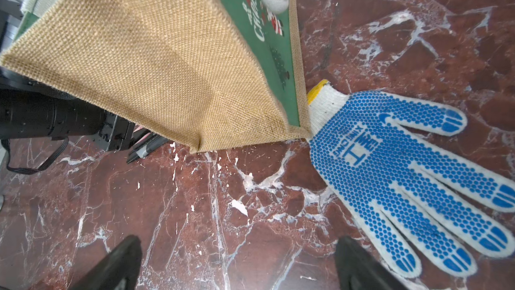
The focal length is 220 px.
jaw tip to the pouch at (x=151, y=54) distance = 16.3 centimetres
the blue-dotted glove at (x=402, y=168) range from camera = 23.0 centimetres
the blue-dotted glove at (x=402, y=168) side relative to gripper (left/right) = Right
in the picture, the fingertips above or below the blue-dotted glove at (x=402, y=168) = Below
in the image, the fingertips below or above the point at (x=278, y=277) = Above
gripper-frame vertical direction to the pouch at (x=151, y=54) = Up
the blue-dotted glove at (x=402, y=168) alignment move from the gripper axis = Right by 17.6 centimetres / down by 5.7 centimetres
